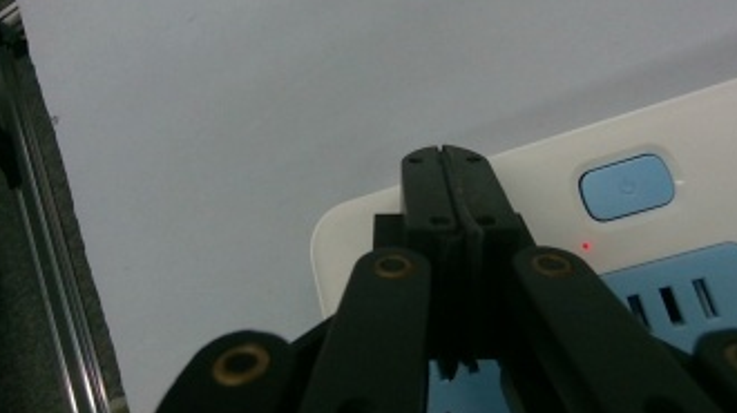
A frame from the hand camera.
Q1. Should a planner that only sees the right half of the picture be able to grasp the power strip?
A1. yes

Q2. Is it true that the power strip is anywhere but the left half of the image?
A2. yes

Q3. Taking image rows numbered from the top, is the row of the power strip minus the row of the blue button at pixel (626, 186) positive or negative?
A3. positive

